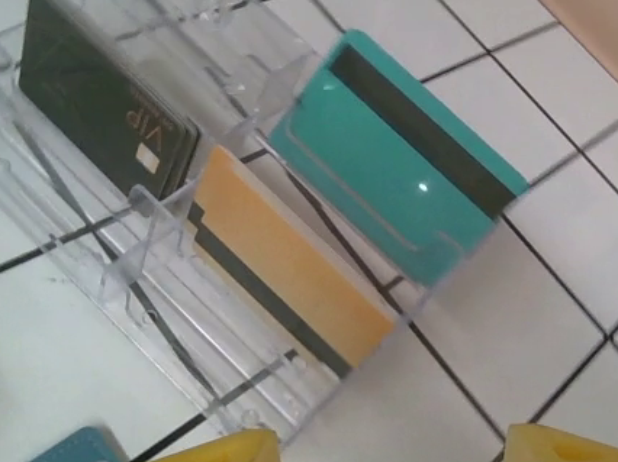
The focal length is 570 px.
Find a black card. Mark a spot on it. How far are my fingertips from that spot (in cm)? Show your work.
Where the fingertips would meet: at (393, 457), depth ≈ 9.3 cm
Black card: at (122, 125), depth ≈ 22.2 cm
Forward = object depth - fingertip depth = 22.2 - 9.3 = 12.9 cm
Right of the fingertips ≈ -10.3 cm
Down from the fingertips ≈ -8.2 cm
Total distance = sqrt(forward^2 + right^2 + down^2) = sqrt(12.9^2 + (-10.3)^2 + (-8.2)^2) = 18.4 cm
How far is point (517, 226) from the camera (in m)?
0.350
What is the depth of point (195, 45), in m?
0.233
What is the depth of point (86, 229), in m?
0.257
